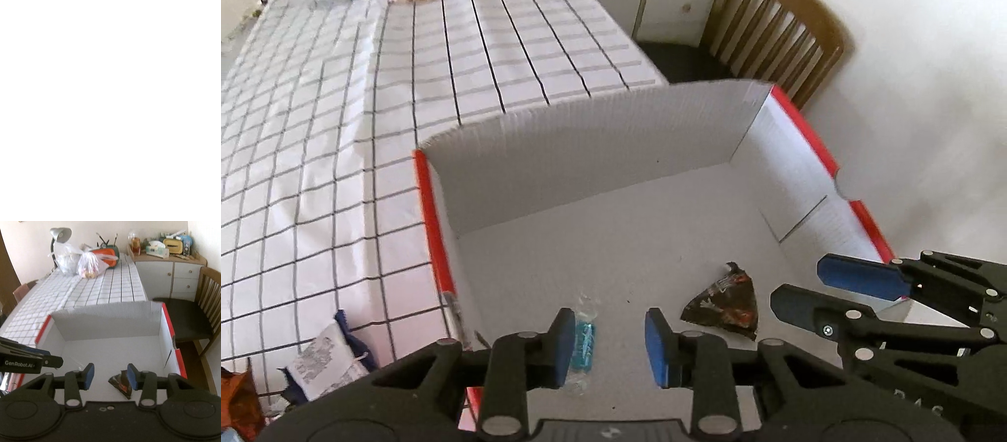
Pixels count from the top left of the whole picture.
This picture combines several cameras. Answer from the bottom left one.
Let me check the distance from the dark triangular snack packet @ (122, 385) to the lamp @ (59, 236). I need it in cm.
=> 95.1 cm
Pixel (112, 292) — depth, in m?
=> 0.519 m
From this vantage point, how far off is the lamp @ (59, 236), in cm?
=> 64.3 cm
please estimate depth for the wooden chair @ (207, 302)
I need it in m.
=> 0.742 m
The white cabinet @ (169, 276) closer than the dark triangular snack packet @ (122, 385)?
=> nope
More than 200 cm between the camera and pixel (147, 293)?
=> nope
